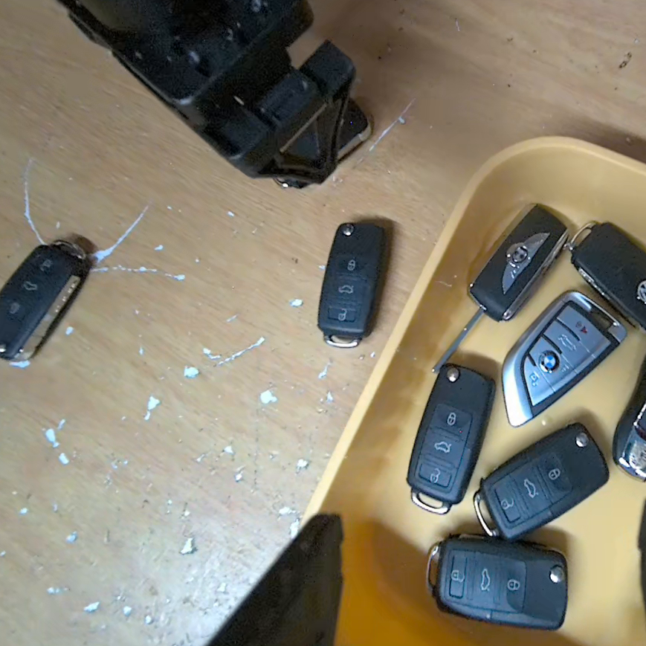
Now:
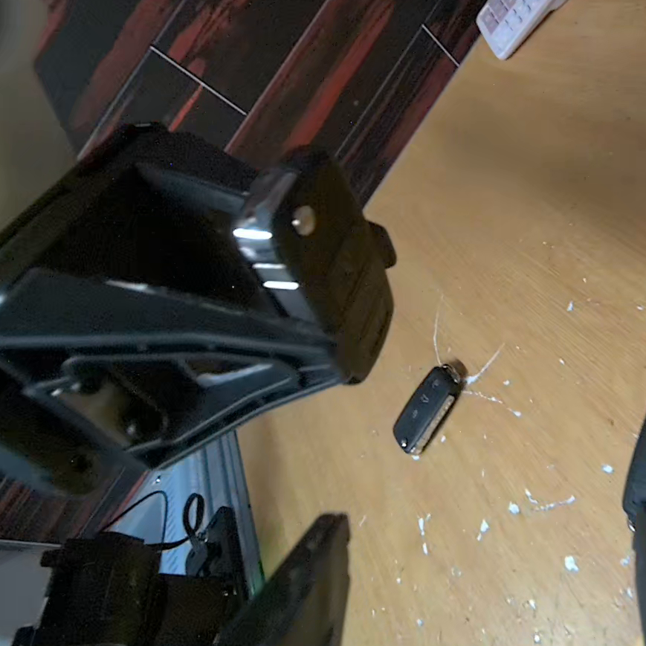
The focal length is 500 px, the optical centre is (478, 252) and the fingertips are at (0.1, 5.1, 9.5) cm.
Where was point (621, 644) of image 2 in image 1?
[327, 441]
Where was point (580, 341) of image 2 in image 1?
[252, 191]
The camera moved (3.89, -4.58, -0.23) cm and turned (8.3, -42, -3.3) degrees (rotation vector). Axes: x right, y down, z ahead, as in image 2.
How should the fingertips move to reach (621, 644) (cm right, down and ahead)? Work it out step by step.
Match in image 1: (327, 441)
Lens distortion: small, but non-square pixels can throw off triangulation
Depth ≈ 25.1 cm
Right of the camera ≈ 7.2 cm
Down from the camera ≈ 18.4 cm
From the fingertips = (right, down, depth) - fingertips = (7.2, 18.4, 25.1) - (0.1, 5.1, 9.5) = (7.1, 13.3, 15.6) cm
Between the fingers? no
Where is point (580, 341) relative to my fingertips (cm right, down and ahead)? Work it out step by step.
Match in image 1: (252, 191)
Lens distortion: small, but non-square pixels can throw off triangulation
Depth ≈ 34.4 cm
Right of the camera ≈ 7.1 cm
Down from the camera ≈ 5.7 cm
From the fingertips = (right, down, depth) - fingertips = (7.1, 5.7, 34.4) - (0.1, 5.1, 9.5) = (7.0, 0.6, 24.9) cm
Between the fingers? no
